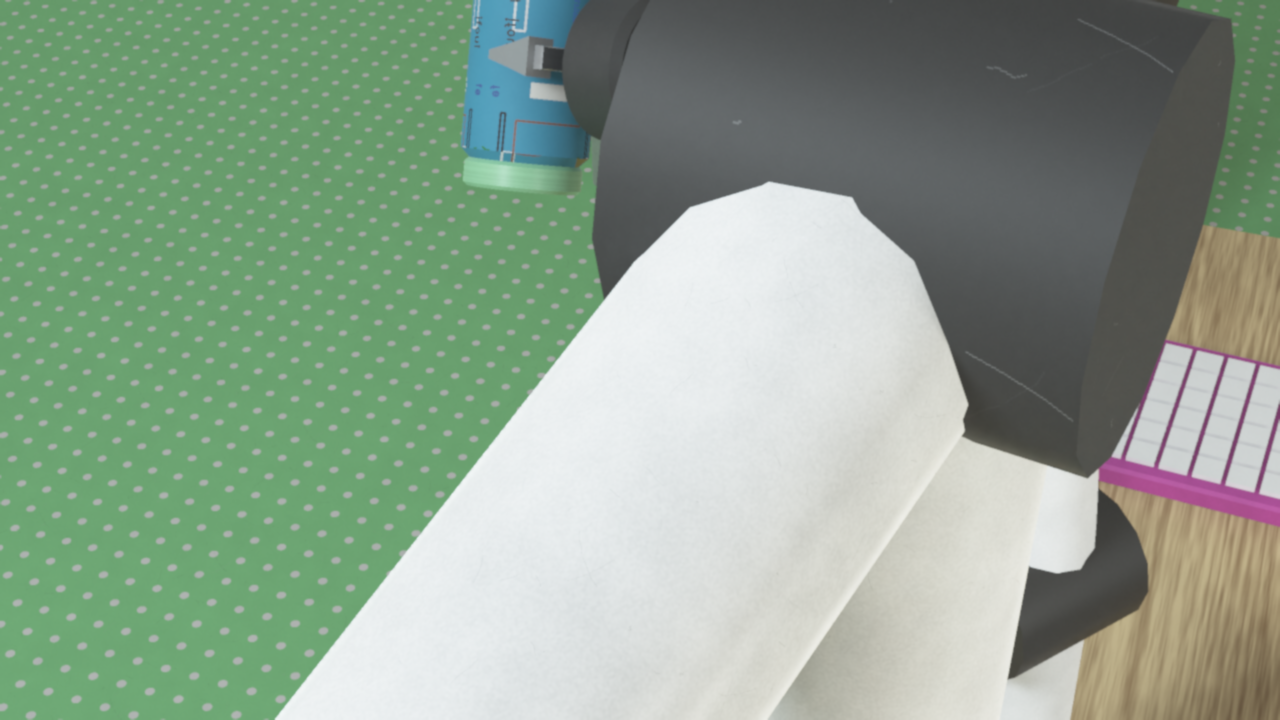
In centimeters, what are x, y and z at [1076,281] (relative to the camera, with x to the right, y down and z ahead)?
(7.8, -1.4, 36.9)

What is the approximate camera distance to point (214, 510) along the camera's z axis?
6.996 feet

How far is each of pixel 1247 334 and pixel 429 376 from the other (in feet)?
3.84

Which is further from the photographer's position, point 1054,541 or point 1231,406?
point 1231,406

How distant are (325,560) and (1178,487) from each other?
110.1 cm

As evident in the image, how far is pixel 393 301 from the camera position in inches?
94.49

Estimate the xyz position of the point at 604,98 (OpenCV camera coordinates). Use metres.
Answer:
(-0.018, -0.130, 1.025)

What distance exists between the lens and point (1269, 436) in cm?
120.1

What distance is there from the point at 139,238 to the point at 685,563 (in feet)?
7.35

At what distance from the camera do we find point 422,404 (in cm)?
225.7

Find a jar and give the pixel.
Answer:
[519, 108]

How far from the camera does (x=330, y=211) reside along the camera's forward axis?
100.08 inches

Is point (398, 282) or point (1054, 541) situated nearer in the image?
point (1054, 541)

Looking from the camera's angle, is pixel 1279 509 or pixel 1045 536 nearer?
pixel 1045 536

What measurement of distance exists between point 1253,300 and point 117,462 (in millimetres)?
1294

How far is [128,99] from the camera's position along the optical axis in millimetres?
2750

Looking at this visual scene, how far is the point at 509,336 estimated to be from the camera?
2.35 metres

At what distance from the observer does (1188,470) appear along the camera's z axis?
3.876 ft
